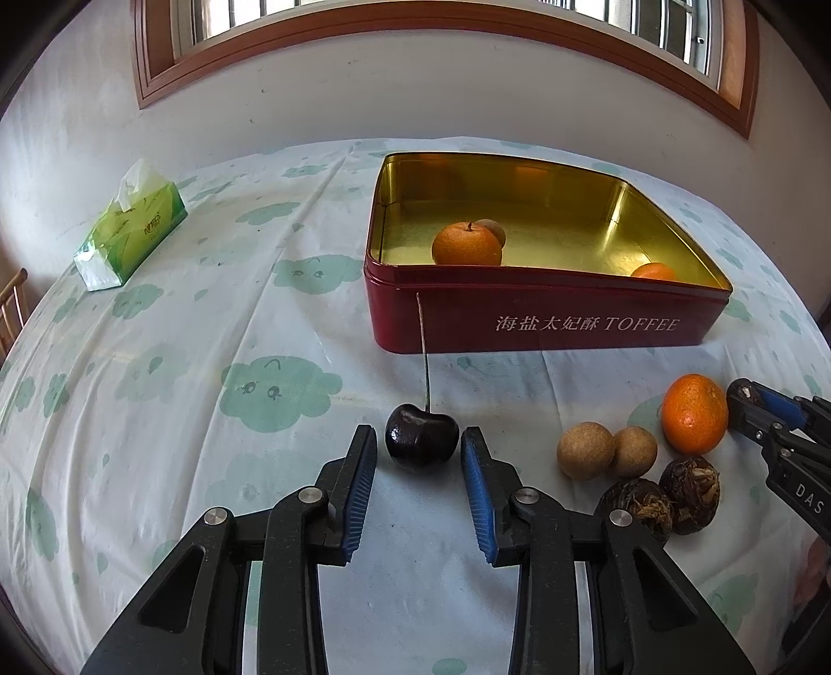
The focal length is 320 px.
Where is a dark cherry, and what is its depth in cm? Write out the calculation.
Pixel: (419, 439)
Opposite edges: (386, 429), (454, 450)
Span in the image = √((454 - 386)² + (450 - 429)²) = 71 px
Real span ≈ 2.7 cm
Depth = focal length × real span / span in the image = 320 × 2.7 / 71 = 12.2 cm
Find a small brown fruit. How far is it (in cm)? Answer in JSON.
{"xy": [587, 446], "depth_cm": 10.5}
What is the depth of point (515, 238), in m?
0.235
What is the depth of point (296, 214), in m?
0.266
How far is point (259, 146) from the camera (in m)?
0.535
